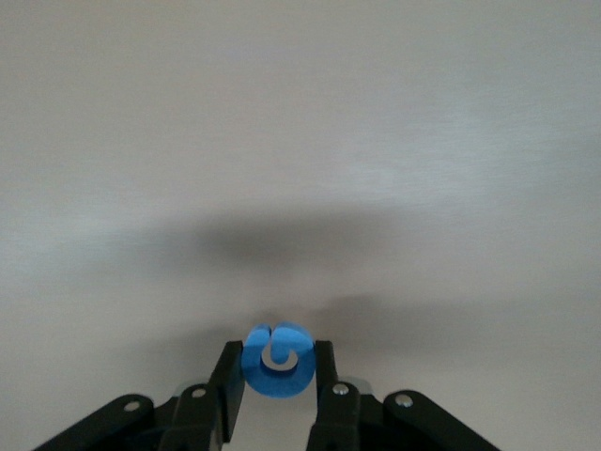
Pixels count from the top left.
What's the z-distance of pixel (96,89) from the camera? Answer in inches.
7.8
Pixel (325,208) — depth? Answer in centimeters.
18.6
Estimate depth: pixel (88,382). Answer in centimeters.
20.9
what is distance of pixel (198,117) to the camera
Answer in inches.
7.5
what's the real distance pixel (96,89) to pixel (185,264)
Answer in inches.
4.2
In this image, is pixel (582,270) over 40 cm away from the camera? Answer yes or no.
no
